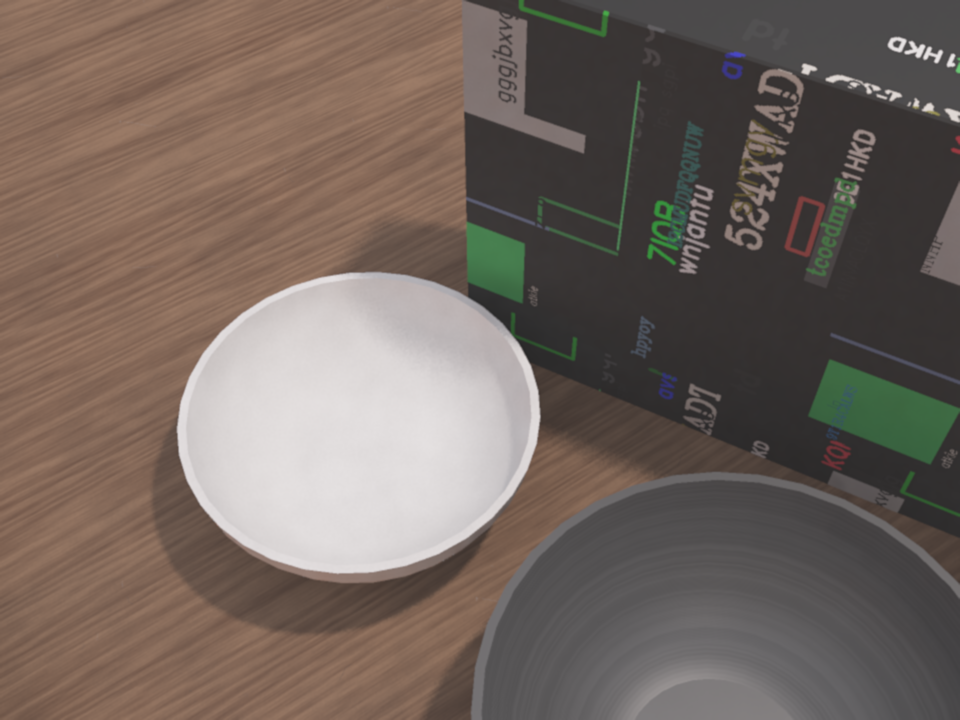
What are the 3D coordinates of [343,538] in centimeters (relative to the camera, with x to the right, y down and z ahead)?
(-5.1, 6.6, 45.4)

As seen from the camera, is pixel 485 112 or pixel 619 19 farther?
pixel 485 112

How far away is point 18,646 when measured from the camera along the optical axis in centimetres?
43.4

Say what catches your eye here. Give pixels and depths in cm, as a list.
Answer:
- bowl [359,426]: 48.4 cm

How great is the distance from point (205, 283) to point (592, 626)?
0.23m

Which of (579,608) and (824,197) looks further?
(579,608)

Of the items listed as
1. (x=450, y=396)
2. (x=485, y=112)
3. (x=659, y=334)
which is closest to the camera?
(x=485, y=112)

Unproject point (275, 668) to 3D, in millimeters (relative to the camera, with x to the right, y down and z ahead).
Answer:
(-72, 108, 429)

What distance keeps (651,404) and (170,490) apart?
191mm

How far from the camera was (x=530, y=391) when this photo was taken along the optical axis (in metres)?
0.45

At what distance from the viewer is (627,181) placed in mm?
401

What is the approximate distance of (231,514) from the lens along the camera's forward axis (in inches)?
17.29

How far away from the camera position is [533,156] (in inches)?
16.27

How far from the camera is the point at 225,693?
424 millimetres

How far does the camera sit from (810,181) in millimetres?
364

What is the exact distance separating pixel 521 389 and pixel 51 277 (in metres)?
0.22

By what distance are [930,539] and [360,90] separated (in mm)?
339

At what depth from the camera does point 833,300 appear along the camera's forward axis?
0.40 m
